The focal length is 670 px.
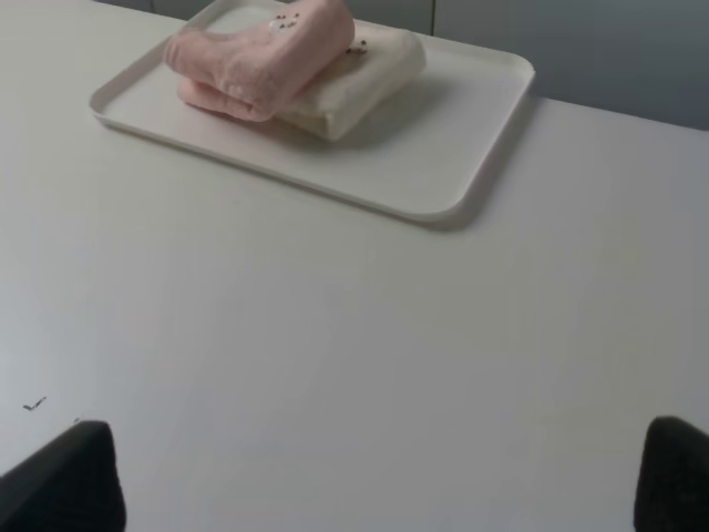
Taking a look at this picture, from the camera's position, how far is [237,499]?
37.9 centimetres

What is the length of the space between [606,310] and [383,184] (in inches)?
8.00

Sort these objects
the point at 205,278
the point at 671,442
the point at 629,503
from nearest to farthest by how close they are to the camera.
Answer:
the point at 671,442, the point at 629,503, the point at 205,278

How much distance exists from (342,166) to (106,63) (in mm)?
282

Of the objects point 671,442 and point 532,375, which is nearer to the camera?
point 671,442

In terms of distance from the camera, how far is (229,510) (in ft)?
1.233

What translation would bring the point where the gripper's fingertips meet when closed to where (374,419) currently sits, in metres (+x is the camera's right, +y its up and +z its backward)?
(0.008, -0.062, -0.292)

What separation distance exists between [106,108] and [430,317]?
380mm

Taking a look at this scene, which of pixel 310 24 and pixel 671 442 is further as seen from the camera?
pixel 310 24

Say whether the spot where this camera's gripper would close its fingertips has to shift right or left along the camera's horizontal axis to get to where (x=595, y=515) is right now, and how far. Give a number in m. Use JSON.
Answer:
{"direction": "right", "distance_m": 0.128}

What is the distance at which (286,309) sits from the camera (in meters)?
0.470

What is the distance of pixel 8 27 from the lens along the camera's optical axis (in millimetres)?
728

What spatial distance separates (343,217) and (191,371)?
0.173 metres

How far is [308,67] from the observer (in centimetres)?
57.8

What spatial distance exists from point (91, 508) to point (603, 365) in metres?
0.382

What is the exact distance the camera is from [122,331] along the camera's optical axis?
0.458 m

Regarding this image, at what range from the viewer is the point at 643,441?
40.2 cm

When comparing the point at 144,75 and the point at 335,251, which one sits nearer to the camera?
the point at 335,251

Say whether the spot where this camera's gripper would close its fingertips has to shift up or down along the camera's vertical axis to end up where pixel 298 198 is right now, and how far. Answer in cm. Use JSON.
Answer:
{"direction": "up", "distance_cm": 8.6}

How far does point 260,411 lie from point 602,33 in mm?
510

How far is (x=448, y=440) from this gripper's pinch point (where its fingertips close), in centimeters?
29.6

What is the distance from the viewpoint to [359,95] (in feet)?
1.917

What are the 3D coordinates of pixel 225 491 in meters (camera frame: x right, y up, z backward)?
(-0.074, -0.126, -0.383)

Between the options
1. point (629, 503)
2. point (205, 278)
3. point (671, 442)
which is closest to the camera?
point (671, 442)

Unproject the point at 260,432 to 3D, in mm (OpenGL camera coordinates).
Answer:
(-58, -99, -407)

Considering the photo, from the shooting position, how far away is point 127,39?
710mm

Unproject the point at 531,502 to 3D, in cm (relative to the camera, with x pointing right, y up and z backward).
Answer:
(9.7, -13.0, -37.8)
